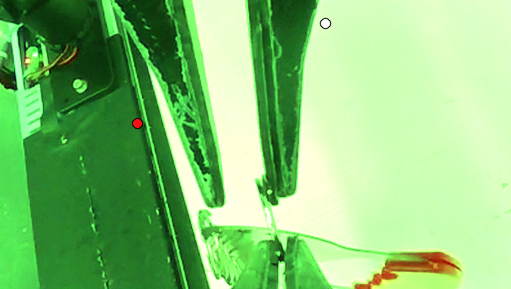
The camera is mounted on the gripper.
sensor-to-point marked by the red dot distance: 52.8 centimeters
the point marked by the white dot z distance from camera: 49.4 centimeters
